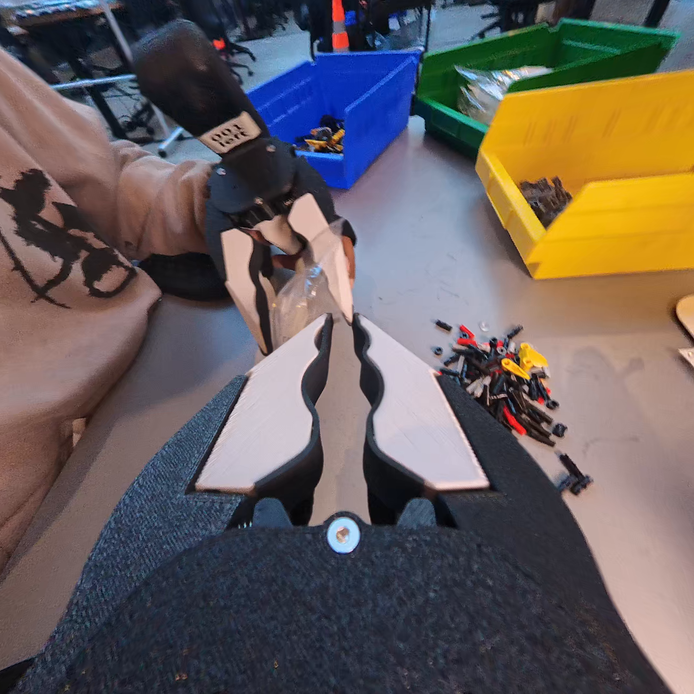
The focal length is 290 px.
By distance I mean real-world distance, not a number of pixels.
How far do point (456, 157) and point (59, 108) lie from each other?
510 mm

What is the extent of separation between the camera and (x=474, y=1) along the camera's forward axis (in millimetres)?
4426

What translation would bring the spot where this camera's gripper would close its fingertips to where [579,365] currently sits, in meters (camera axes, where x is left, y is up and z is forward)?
(-0.194, -0.030, 0.090)

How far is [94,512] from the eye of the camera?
215mm

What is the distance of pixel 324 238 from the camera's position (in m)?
0.21

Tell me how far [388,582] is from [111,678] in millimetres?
38

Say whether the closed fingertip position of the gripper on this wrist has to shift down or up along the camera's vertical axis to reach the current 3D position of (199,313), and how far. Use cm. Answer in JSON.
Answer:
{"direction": "up", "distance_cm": 2.4}

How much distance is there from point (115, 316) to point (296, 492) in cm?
31.6

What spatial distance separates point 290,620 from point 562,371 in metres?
0.28

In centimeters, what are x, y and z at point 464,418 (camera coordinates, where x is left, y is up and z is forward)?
(-3.2, -2.0, 8.0)

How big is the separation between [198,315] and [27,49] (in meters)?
4.20

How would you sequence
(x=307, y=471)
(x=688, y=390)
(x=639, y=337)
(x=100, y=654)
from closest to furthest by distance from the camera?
(x=100, y=654) < (x=307, y=471) < (x=688, y=390) < (x=639, y=337)

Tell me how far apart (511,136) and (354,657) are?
488 millimetres

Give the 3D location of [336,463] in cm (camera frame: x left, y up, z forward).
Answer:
(0.8, -8.7, 21.8)

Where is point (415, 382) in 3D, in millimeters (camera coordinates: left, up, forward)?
(-22, -11, 92)

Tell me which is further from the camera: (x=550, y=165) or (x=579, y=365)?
(x=550, y=165)

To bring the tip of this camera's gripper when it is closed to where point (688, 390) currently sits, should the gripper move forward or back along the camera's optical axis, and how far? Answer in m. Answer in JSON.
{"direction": "forward", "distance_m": 0.069}

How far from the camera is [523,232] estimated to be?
0.28m

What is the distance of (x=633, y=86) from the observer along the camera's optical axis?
324mm

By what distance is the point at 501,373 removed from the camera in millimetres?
234

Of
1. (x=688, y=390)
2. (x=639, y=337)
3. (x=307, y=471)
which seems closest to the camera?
(x=307, y=471)

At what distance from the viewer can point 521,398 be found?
0.22 metres

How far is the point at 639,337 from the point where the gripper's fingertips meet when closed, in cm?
27.2

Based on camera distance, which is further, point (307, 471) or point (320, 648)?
point (307, 471)

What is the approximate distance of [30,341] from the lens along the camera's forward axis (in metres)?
0.23

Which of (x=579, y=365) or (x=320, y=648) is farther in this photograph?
(x=579, y=365)

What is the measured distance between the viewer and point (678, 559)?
167mm
